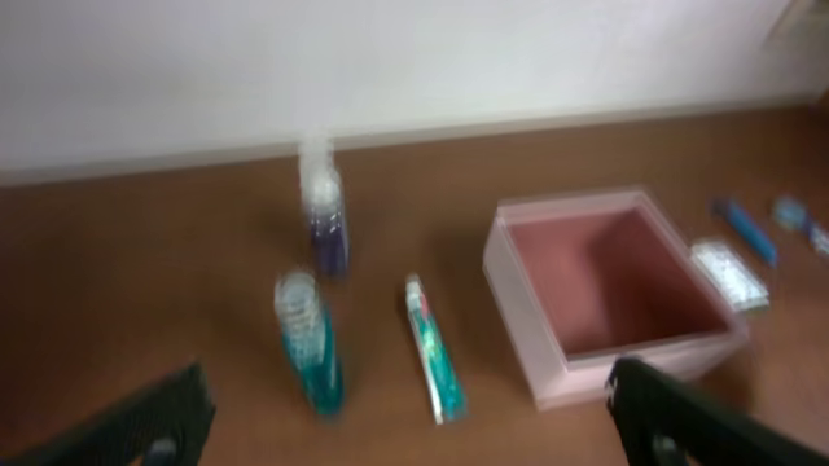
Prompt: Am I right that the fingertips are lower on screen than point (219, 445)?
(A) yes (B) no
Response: B

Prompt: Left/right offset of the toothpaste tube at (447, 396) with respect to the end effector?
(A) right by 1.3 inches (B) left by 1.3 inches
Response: A

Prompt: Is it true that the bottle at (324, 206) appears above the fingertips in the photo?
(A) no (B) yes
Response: B

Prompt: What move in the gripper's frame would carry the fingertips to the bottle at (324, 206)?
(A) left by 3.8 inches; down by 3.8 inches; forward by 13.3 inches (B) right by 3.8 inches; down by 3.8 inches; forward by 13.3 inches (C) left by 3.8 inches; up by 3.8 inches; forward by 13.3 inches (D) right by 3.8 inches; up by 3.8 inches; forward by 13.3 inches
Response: A

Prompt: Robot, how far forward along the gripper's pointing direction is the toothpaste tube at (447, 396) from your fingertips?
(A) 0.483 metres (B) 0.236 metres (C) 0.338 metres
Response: B

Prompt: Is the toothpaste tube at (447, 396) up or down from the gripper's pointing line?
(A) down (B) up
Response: A

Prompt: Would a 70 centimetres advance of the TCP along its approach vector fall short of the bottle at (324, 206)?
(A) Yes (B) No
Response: B

